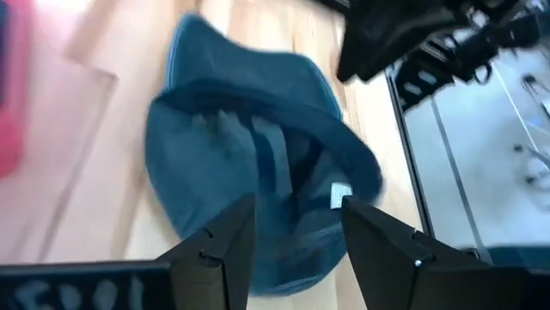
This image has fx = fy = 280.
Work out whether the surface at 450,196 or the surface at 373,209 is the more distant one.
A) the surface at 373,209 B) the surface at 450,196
B)
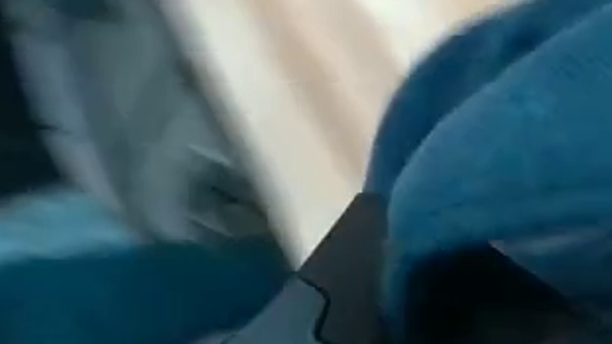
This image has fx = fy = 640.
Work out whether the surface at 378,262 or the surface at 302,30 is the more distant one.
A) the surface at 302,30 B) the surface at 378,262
A)
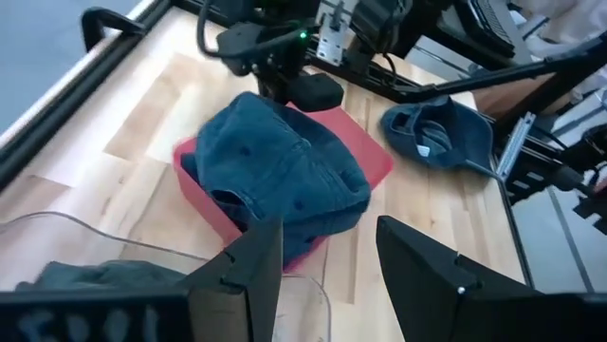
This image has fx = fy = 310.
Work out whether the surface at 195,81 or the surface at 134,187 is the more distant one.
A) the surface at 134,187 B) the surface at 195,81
B)
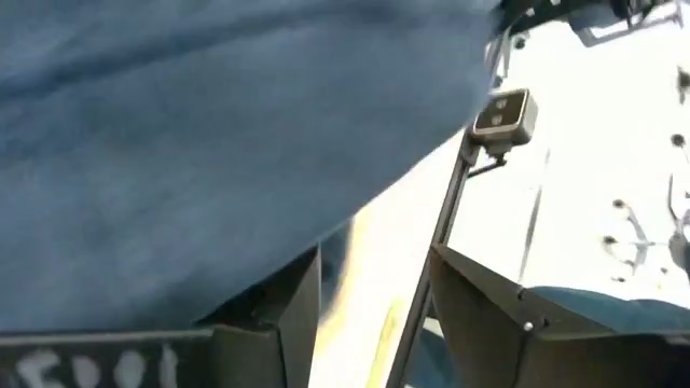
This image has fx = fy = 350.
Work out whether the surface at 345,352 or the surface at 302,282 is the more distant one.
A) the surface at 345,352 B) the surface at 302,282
A)
